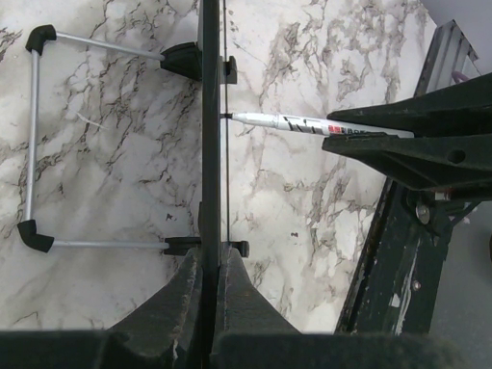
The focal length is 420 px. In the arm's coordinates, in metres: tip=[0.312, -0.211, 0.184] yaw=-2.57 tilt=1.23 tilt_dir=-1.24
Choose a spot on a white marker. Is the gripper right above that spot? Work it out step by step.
White marker: pixel (323, 127)
Going straight down, the gripper lands at: (83, 292)
Offset right in the picture ~ 0.107 m
Offset up in the picture ~ 0.099 m
Picture right, in the arm's axes = (cos(yaw), sin(yaw)) = (cos(-2.57), sin(-2.57)) = (-0.841, -0.541)
Picture up, in the arm's axes = (-sin(yaw), cos(yaw)) = (0.541, -0.841)
Move = offset right * picture right + offset up * picture up = 0.107 * (-0.841, -0.541) + 0.099 * (0.541, -0.841) = (-0.036, -0.141) m
Target = tip + move = (0.312, -0.211) + (-0.036, -0.141) = (0.276, -0.352) m
Length of the move = sqrt((-0.036)**2 + (-0.141)**2) = 0.146 m
Lined up (within 0.02 m)? 0.146 >= 0.02, so no
